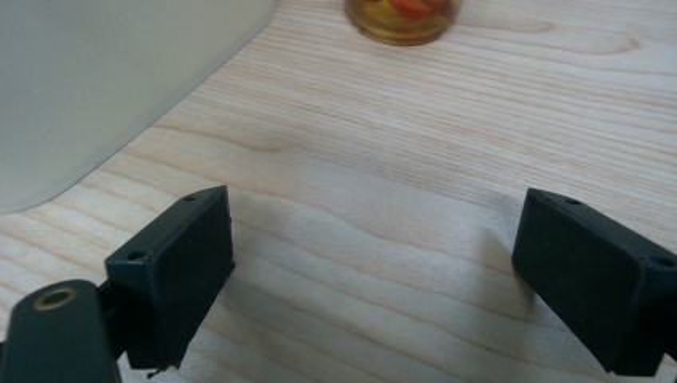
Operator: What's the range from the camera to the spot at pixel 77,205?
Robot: 4.4 inches
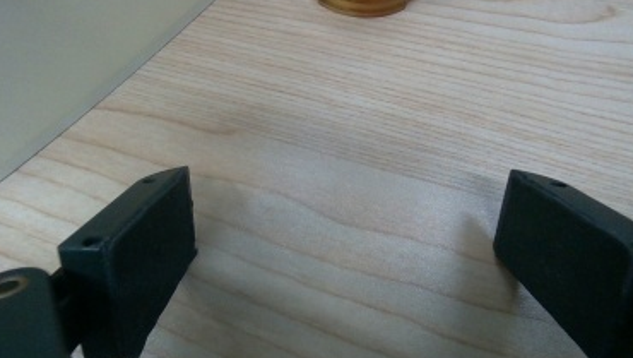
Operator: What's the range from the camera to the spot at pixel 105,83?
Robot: 4.8 inches
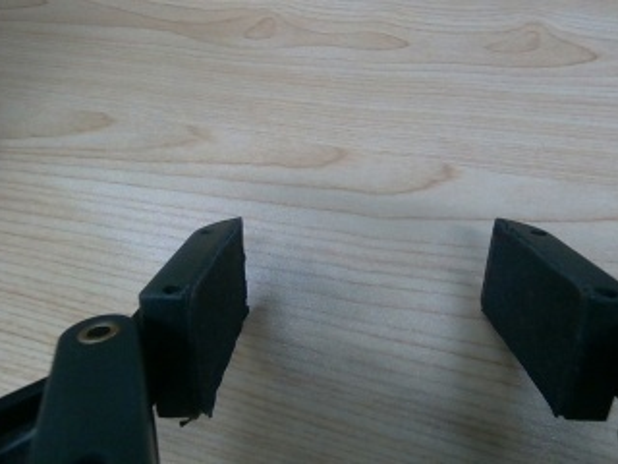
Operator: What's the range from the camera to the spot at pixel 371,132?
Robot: 5.4 inches
